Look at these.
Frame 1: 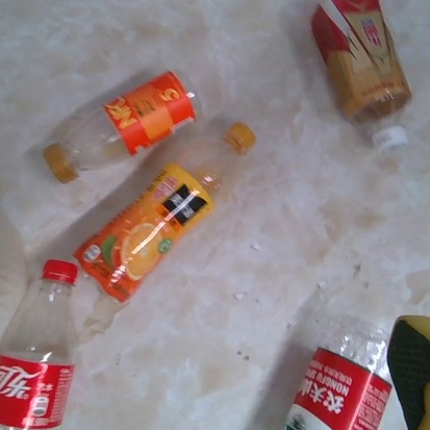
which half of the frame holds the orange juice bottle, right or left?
Left.

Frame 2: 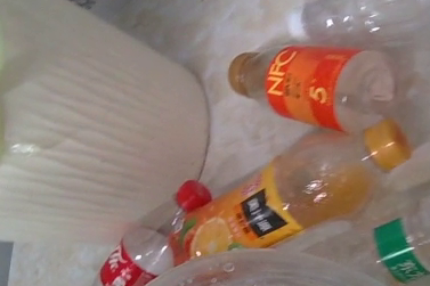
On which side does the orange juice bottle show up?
Right.

